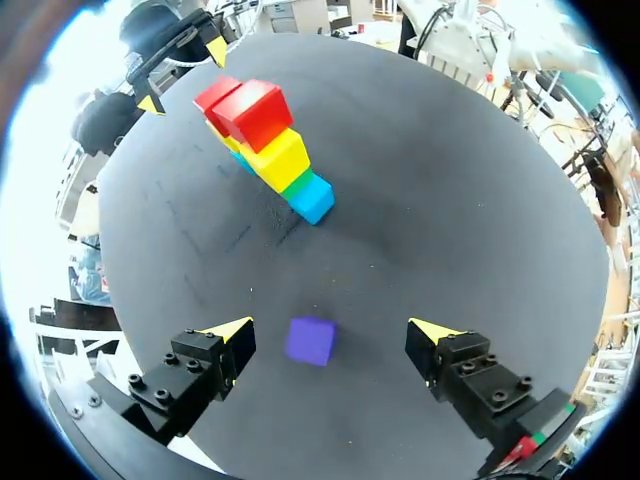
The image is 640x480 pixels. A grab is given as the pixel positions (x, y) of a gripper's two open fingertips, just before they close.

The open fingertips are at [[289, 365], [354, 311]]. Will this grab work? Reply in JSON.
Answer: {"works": true}

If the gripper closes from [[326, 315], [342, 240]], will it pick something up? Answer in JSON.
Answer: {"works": false, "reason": "finger_hits_object"}

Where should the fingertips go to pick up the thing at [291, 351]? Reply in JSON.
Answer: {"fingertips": [[283, 327], [348, 344]]}

